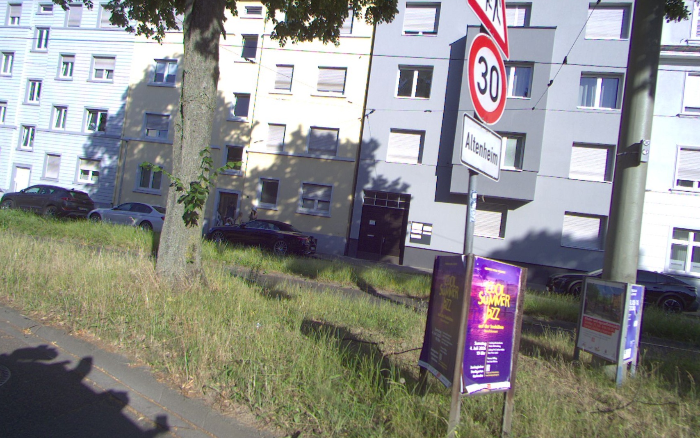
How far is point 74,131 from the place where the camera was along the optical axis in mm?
25190

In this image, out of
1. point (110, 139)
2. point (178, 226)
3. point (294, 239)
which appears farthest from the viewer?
point (110, 139)

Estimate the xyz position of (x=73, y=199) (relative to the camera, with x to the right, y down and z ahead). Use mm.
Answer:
(-13443, -913, 20025)

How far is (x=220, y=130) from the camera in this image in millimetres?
22780

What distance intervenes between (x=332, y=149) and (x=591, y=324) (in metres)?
17.5

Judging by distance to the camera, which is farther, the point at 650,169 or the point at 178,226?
the point at 178,226

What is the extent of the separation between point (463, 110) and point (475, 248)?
17.6m

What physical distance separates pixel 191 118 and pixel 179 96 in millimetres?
422

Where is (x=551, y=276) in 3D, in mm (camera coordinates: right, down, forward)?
(7624, 2075, 15073)

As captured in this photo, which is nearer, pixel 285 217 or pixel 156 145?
pixel 285 217

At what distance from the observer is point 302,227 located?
21356 millimetres

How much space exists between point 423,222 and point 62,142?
22.5 m

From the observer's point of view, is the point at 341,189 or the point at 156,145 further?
the point at 156,145

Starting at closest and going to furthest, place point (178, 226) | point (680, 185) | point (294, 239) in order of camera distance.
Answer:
point (178, 226) → point (294, 239) → point (680, 185)

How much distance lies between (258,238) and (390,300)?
9137 millimetres

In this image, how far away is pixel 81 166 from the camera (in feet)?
82.5

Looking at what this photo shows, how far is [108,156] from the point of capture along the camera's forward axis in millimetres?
24472

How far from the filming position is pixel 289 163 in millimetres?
21735

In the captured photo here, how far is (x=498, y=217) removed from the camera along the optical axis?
19139mm

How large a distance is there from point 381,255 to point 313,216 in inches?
160

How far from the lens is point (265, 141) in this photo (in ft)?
72.9

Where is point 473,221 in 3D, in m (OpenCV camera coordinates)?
(5.95, 0.11, 19.42)

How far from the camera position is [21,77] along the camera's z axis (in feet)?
86.8
